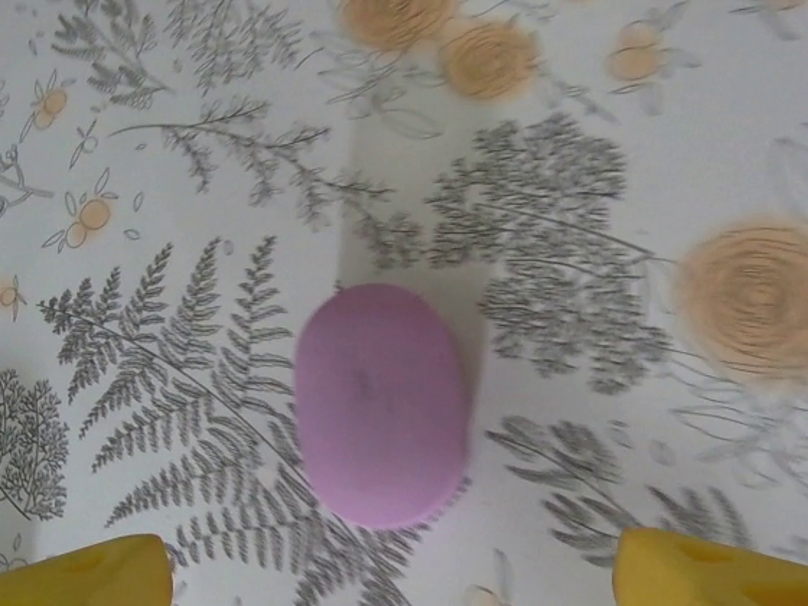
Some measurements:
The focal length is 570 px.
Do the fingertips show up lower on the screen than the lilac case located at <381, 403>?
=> Yes
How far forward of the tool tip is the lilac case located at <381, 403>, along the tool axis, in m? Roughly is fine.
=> Approximately 0.05 m
